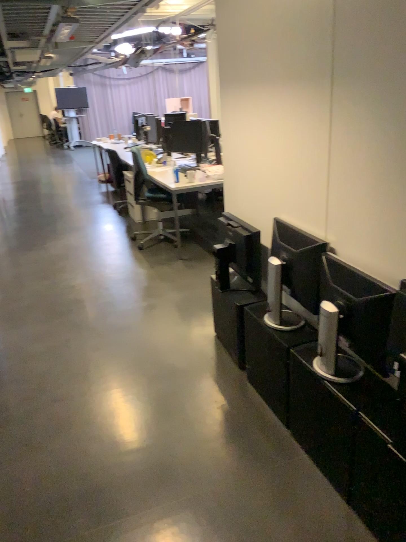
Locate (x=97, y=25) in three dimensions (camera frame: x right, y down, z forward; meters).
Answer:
(-0.90, -2.07, 3.88)

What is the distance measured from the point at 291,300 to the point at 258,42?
1287 mm

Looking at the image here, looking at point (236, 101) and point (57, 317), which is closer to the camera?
point (236, 101)

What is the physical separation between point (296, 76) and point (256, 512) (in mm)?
1812

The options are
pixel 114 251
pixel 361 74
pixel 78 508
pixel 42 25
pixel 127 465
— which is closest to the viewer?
pixel 361 74

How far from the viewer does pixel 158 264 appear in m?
4.41

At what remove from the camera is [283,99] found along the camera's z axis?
2102 millimetres

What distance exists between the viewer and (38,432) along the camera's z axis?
228 cm

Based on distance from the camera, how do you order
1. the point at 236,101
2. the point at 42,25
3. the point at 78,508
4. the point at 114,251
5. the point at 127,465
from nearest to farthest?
1. the point at 78,508
2. the point at 127,465
3. the point at 236,101
4. the point at 42,25
5. the point at 114,251

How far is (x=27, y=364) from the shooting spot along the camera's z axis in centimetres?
288

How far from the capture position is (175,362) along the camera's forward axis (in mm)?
2805

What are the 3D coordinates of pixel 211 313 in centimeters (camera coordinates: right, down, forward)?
(7, 35, 330)

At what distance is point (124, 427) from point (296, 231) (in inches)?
51.5

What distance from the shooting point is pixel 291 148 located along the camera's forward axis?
212 cm

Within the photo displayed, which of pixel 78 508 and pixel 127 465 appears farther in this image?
pixel 127 465

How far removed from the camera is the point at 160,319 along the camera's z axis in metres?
3.34

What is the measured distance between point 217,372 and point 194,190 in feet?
7.22

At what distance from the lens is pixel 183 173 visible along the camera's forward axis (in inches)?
182

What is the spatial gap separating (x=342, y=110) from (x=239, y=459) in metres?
1.54

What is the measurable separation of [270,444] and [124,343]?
1.31 metres

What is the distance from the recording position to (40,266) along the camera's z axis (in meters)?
4.55

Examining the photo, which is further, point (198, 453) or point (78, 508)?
point (198, 453)

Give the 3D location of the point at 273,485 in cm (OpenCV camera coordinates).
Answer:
(30, 92, 188)
